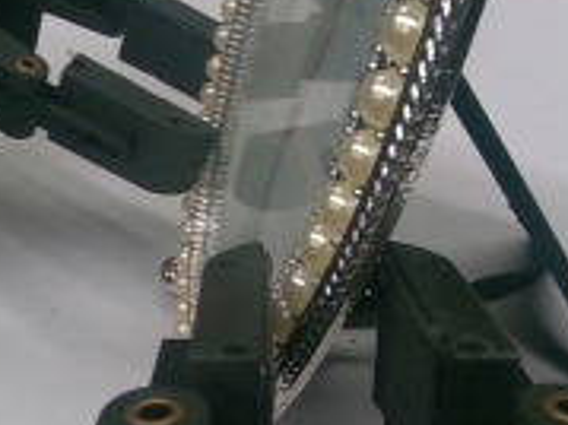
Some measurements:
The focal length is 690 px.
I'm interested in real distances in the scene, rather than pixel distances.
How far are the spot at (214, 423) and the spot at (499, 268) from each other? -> 15.7cm
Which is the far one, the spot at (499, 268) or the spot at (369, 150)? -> The spot at (499, 268)
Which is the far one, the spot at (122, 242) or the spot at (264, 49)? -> The spot at (122, 242)
